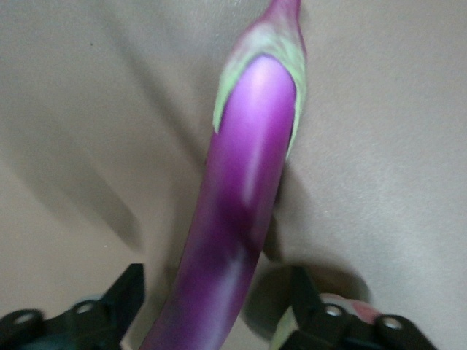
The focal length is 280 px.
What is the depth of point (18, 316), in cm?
9.9
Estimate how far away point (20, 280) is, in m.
0.190
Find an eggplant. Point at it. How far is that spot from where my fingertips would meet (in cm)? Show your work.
Where the fingertips would meet: at (218, 284), depth ≈ 16.4 cm
Eggplant: at (244, 189), depth ≈ 11.5 cm
Ahead = object depth - fingertip depth = 11.5 - 16.4 = -4.9 cm
Right of the fingertips ≈ 1.4 cm
Down from the fingertips ≈ -5.7 cm
Total distance = √(ahead² + right² + down²) = √((-4.9)² + 1.4² + (-5.7)²) = 7.6 cm
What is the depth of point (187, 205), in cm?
16.3
